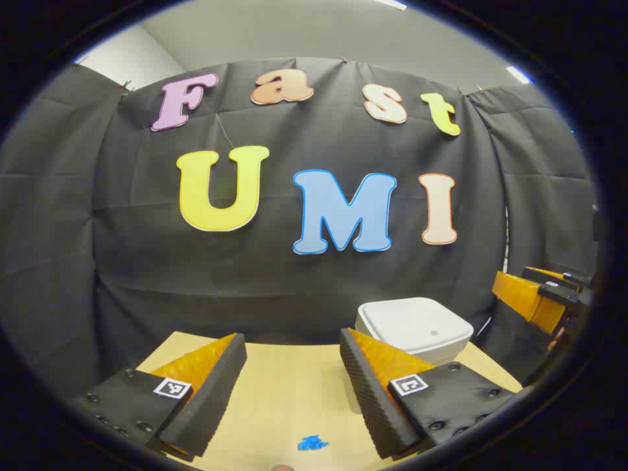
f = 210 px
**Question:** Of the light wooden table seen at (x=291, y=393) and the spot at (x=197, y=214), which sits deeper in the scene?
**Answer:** The spot at (x=197, y=214) is deeper.

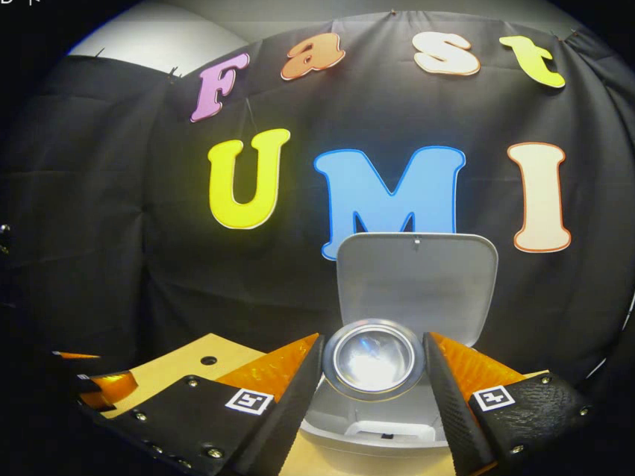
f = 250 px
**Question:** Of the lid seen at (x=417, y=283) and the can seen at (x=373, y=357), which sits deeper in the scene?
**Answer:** The lid is deeper.

